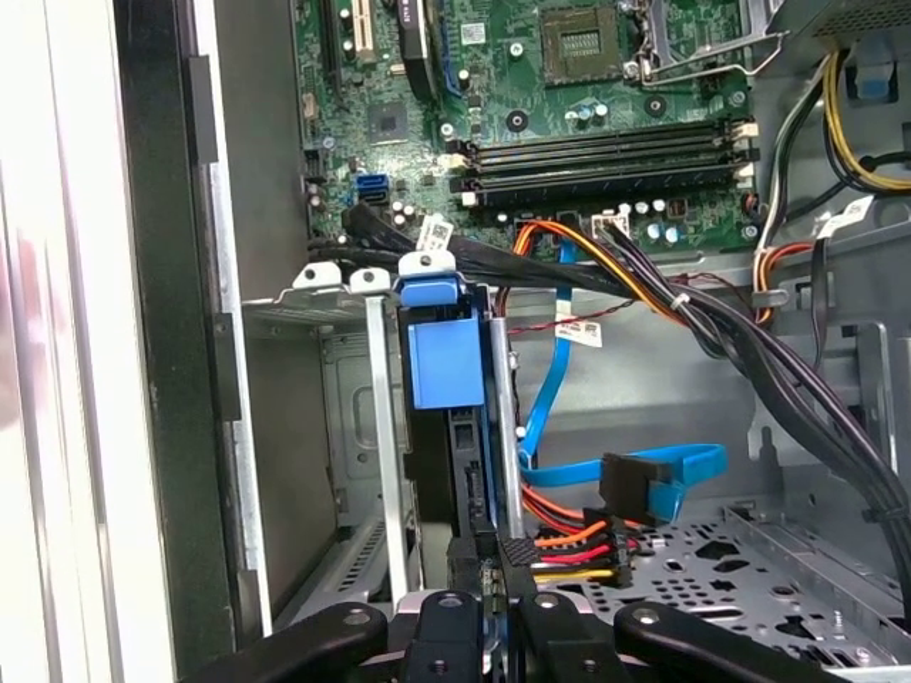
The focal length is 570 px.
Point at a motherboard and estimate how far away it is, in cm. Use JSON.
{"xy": [486, 114], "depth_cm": 31.1}
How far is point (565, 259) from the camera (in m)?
0.273
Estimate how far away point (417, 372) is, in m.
0.171
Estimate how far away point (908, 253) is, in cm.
19.9
